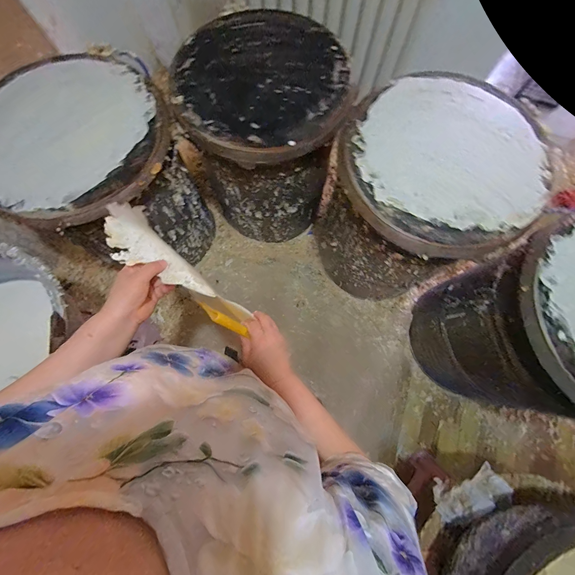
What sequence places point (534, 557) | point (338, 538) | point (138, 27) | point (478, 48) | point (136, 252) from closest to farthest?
1. point (338, 538)
2. point (136, 252)
3. point (534, 557)
4. point (478, 48)
5. point (138, 27)

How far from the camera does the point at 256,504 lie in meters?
0.18

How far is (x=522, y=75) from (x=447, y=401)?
70.99 inches

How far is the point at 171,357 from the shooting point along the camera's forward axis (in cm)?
37.8

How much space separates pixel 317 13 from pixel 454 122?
82.6cm

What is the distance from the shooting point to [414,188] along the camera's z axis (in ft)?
2.35

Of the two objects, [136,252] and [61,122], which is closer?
[136,252]

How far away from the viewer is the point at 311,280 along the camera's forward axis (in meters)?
1.41

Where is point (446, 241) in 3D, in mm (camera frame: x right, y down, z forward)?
(409, -119, 691)

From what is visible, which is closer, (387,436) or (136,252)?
(136,252)

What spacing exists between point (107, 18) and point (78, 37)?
0.559 feet

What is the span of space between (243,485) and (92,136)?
1.08 m

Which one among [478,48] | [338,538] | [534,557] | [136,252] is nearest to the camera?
[338,538]

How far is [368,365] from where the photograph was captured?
138.3 centimetres

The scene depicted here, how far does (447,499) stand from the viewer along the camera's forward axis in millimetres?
758

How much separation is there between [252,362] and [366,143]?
66.2 centimetres

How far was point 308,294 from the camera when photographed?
1411 mm

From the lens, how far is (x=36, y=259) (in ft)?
4.17

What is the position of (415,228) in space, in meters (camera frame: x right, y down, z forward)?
(0.333, -0.154, 0.701)

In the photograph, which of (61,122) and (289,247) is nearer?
(61,122)

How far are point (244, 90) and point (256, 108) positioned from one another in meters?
0.07

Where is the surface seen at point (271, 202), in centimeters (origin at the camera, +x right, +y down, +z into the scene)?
(-6.3, -33.5, 106.3)

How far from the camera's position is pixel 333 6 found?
3.487ft
